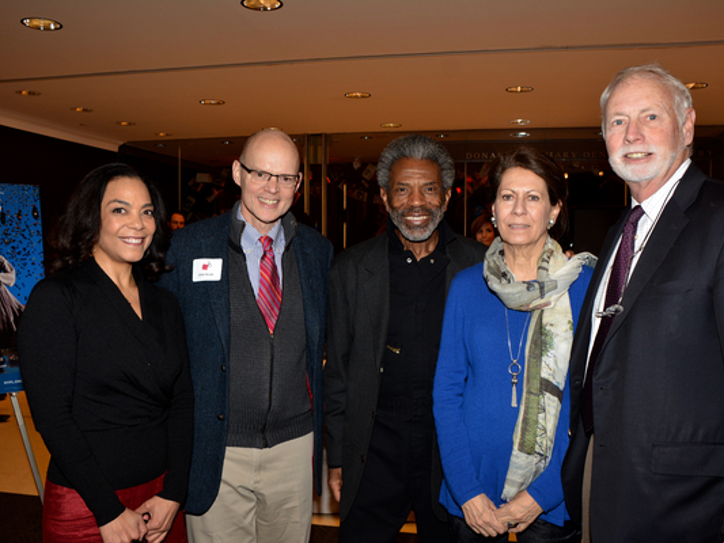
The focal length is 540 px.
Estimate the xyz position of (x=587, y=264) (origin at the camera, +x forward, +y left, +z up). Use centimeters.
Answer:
(194, -81, 3)

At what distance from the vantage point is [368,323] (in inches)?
87.5

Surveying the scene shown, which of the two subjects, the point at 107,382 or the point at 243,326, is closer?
the point at 107,382

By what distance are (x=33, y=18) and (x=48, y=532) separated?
411 cm

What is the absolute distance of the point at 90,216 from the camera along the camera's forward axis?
6.28ft

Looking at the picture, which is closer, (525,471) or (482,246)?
(525,471)

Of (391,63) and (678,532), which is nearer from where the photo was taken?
(678,532)

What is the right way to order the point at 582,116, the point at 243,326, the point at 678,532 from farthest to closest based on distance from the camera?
the point at 582,116 > the point at 243,326 > the point at 678,532

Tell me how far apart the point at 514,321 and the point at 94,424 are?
1417mm

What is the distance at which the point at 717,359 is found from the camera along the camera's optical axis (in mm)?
1347

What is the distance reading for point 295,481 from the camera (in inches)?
88.1

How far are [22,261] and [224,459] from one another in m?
3.65

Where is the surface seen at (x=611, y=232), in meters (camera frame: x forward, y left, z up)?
(1.86, -0.87, 0.13)

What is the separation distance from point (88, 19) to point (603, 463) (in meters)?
4.74

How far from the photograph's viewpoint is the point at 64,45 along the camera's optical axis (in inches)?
196

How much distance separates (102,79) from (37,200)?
182cm

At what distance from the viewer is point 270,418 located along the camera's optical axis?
7.04 ft

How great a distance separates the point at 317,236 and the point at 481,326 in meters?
0.96

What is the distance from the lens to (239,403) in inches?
83.6

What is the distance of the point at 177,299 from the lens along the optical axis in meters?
2.18

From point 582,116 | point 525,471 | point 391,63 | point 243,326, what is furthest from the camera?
point 582,116

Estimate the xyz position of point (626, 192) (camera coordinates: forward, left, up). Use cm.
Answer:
(928, -458, 137)

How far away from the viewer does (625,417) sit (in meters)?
1.44
